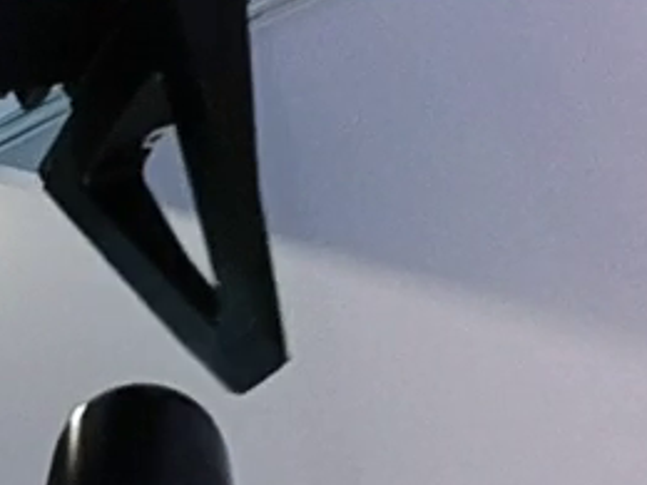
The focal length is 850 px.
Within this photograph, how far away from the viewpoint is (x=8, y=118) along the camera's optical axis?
1037 mm

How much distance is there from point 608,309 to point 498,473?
0.512 feet

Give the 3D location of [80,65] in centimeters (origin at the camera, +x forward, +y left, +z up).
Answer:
(17.0, 5.0, 3.7)

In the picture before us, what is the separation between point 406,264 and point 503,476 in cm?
21.0

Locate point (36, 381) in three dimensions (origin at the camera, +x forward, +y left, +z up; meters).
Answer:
(0.859, 0.303, -0.151)

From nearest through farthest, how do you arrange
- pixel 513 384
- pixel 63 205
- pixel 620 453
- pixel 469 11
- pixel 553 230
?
pixel 63 205 → pixel 620 453 → pixel 513 384 → pixel 553 230 → pixel 469 11

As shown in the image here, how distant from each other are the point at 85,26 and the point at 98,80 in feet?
0.05

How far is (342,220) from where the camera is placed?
80.5cm

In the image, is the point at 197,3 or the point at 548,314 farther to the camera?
the point at 548,314

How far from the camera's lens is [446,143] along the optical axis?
2.611 ft

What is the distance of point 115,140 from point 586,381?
554 mm

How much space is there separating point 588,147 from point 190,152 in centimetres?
64.3

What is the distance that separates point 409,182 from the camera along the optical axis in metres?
0.79

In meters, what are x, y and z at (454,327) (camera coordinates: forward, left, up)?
(0.713, -0.111, -0.071)

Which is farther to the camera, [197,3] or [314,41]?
[314,41]

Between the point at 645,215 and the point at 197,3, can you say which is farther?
the point at 645,215

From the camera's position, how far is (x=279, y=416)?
73.7 cm

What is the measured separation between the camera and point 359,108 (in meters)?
0.85

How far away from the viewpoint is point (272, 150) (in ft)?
2.88

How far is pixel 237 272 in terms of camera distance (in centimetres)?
15.0

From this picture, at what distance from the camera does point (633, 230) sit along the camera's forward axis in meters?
0.69

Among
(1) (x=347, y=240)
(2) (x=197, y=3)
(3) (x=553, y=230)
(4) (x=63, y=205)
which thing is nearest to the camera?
(2) (x=197, y=3)

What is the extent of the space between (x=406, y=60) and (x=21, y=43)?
734 mm
